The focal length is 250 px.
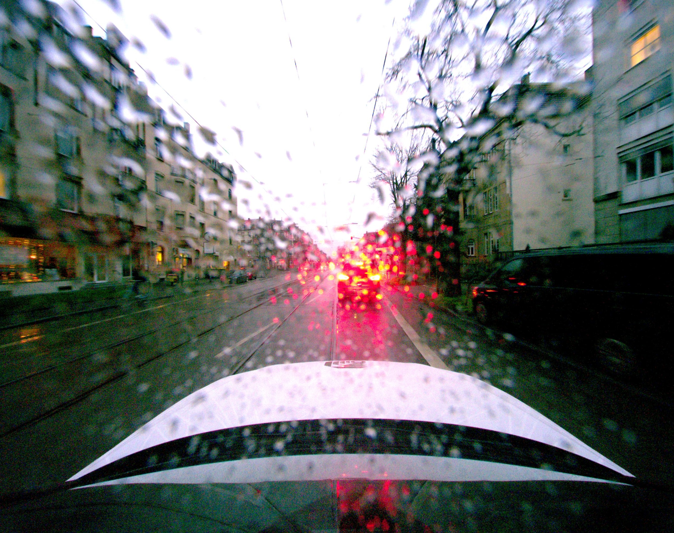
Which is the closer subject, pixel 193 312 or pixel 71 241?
pixel 193 312

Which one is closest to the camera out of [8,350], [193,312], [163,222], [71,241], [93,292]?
[8,350]

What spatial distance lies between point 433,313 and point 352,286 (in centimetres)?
337

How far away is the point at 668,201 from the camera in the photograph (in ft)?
36.6

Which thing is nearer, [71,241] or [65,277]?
[71,241]

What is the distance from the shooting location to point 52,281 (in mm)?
15153

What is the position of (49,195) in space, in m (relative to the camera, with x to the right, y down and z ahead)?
(-17.52, -4.10, 15.11)

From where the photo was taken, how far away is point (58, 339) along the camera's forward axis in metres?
6.00

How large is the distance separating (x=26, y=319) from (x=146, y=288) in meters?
4.04

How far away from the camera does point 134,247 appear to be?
21.3 metres

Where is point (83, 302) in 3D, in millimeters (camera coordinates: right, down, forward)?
(-11617, 1669, 11361)

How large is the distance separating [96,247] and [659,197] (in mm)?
33476

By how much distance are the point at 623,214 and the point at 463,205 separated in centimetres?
1390

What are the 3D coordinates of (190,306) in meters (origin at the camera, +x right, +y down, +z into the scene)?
(-6.19, 1.67, 10.35)

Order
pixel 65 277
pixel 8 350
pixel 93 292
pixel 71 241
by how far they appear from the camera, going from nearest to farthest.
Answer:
pixel 8 350 → pixel 93 292 → pixel 71 241 → pixel 65 277

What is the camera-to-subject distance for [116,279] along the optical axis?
771 inches

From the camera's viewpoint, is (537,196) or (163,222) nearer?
(537,196)

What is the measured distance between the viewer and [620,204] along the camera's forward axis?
13.1m

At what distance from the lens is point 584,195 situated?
2106 cm

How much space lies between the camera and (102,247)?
62.7ft

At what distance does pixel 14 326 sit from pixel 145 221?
18.0 m

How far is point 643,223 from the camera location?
39.9 ft

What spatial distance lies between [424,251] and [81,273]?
28.1 m
